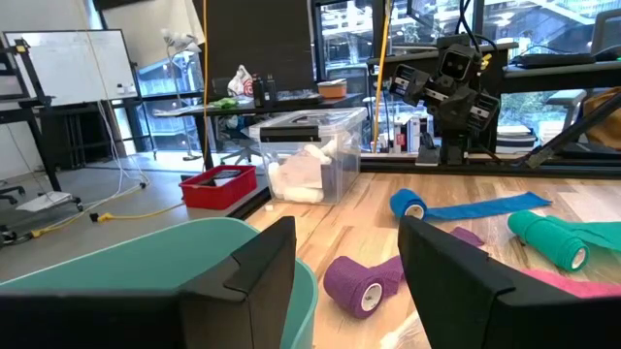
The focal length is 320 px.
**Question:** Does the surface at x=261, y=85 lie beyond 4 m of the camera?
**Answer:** Nope

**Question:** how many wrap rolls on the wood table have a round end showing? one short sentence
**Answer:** Three rolls have a round end showing.

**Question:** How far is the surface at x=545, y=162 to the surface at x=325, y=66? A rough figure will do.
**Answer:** 3.5 m

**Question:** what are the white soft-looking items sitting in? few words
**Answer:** in the clear plastic bin

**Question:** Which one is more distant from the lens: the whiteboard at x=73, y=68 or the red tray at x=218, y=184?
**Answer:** The whiteboard

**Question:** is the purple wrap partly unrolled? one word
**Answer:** Yes

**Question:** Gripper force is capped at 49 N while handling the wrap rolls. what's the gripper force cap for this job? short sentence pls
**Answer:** The gripper force cap is 49 N.

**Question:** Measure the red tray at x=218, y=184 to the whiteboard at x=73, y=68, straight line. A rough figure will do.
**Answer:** 3.2 m

